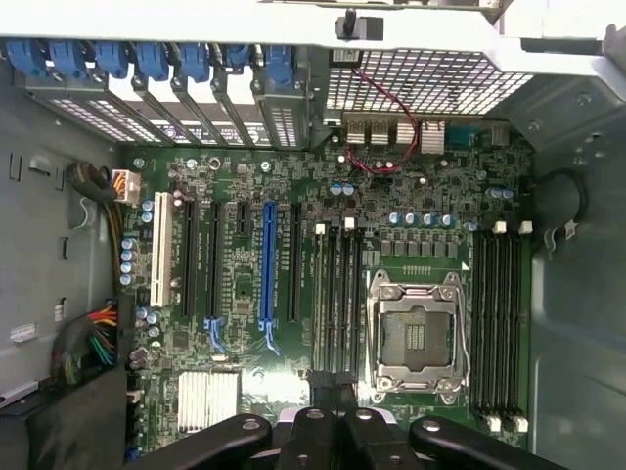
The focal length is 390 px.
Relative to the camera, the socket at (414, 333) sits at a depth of 11.8 inches.
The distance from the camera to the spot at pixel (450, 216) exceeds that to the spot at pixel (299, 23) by 5.9 inches.
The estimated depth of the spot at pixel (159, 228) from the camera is 11.4 inches.
